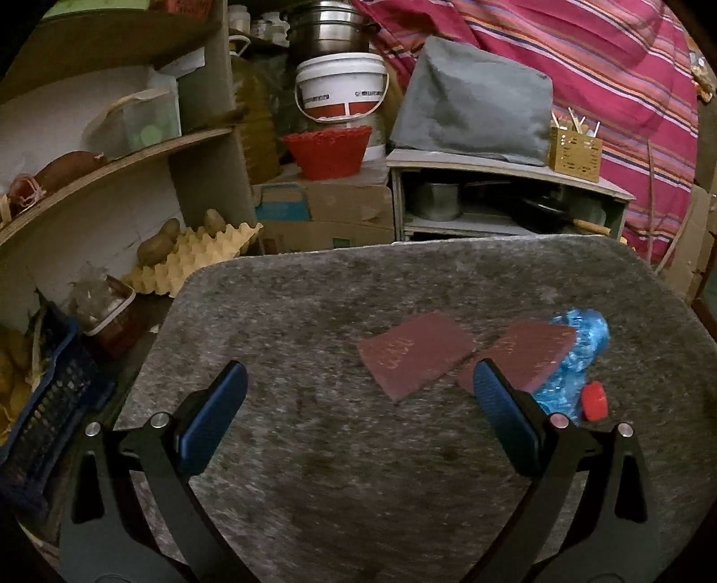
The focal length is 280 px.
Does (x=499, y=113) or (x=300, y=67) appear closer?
(x=499, y=113)

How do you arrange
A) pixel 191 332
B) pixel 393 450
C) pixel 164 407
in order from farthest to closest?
pixel 191 332, pixel 164 407, pixel 393 450

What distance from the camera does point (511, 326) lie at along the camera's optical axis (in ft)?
0.75

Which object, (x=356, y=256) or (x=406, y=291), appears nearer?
(x=406, y=291)

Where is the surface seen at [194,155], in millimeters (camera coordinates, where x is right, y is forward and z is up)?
(-435, 579, 346)

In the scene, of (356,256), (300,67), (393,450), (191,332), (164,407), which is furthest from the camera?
(300,67)

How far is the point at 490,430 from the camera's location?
15.6 centimetres

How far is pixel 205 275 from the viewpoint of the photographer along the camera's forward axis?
337 mm

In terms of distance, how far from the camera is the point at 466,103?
0.60 m

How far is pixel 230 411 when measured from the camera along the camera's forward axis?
0.288 ft

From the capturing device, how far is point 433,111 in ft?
2.29

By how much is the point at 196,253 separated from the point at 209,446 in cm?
61.1

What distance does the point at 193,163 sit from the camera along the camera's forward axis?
0.59 m

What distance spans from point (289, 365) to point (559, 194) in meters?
0.98

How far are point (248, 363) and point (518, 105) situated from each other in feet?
2.73

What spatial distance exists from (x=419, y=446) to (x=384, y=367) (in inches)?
2.66

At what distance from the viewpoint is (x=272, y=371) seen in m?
0.21

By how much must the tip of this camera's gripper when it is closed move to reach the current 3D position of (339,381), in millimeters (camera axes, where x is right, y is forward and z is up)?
(-14, 72, -38)

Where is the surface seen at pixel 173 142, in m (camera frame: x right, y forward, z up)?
(-0.336, 0.369, 0.260)

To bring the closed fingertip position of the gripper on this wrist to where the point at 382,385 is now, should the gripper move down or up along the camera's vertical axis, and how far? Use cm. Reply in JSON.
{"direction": "down", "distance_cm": 3.8}

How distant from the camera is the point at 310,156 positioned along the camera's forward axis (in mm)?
628

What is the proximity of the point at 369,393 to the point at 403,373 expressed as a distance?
1.15 inches

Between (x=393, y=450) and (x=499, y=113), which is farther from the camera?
(x=499, y=113)

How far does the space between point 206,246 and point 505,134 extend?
835mm

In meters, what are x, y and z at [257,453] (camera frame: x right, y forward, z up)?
(-0.069, 0.154, -0.113)

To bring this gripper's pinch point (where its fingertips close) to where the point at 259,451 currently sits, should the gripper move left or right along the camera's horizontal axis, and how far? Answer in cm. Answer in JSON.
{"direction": "left", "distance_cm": 6.7}

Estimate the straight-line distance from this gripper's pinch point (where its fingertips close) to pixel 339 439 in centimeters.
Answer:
7.5
